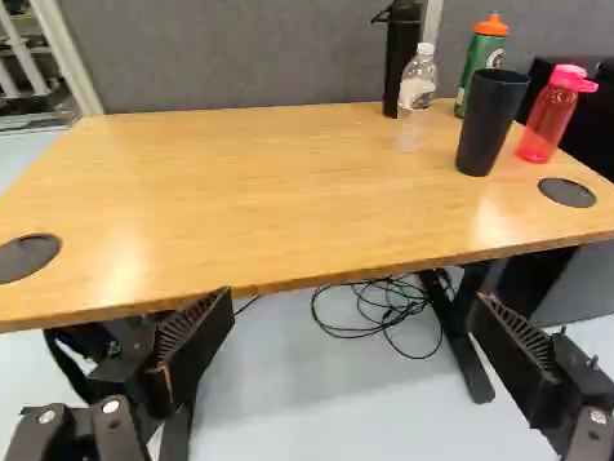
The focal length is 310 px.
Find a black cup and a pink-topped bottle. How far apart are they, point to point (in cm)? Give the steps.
Black cup: at (497, 88), depth ≈ 45.7 cm
Pink-topped bottle: at (554, 107), depth ≈ 53.9 cm
Difference across the image ≈ 14.0 cm
Depth difference = 53.9 − 45.7 = 8.2 cm
Distance = √(difference across the image² + depth difference²) = √(14.0² + 8.2²) = 16.2 cm
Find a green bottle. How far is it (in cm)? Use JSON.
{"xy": [485, 54], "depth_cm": 66.8}
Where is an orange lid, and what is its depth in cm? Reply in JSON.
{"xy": [490, 26], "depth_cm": 63.9}
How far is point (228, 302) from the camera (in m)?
0.177
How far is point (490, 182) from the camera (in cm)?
53.9
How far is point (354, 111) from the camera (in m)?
0.780
